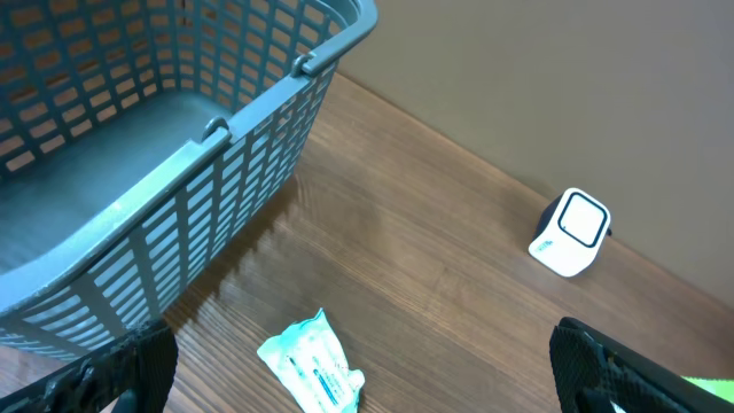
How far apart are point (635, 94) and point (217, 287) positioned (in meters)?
0.653

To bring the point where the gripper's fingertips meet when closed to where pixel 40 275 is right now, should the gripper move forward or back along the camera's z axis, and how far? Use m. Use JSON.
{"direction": "forward", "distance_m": 0.054}

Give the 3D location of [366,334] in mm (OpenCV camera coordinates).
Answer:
(-1, 160, 467)

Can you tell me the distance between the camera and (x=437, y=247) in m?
0.582

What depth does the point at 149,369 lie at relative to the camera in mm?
84

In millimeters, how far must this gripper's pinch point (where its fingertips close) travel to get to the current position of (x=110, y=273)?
200

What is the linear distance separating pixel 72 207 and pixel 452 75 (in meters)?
0.597

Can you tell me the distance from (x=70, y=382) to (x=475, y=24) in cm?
66.0

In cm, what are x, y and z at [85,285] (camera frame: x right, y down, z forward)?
(-15.5, 4.3, 20.3)

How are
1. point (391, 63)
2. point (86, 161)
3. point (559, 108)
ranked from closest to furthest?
point (86, 161) → point (559, 108) → point (391, 63)

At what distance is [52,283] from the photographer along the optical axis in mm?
150

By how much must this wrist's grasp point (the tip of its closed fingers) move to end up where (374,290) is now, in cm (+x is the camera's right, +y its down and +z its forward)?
(1.1, 8.0, 41.0)

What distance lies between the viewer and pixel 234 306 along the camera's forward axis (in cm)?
43.5

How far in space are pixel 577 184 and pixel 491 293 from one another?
300 mm

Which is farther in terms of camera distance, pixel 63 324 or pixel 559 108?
pixel 559 108

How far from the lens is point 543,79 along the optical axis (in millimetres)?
602

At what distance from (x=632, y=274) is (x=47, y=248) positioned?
0.892 meters

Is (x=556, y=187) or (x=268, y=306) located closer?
(x=268, y=306)

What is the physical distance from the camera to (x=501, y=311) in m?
0.550

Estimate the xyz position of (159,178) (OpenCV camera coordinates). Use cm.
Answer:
(-10.6, -1.5, 18.9)

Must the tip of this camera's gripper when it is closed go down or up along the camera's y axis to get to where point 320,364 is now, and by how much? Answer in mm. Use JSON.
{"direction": "down", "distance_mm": 139}

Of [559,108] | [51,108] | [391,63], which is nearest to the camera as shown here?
[51,108]

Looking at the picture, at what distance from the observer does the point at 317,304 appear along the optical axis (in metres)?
0.469

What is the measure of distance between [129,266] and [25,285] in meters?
0.091

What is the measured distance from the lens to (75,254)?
0.157 m

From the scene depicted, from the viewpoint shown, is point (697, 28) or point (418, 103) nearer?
point (697, 28)

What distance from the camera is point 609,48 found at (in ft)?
1.752
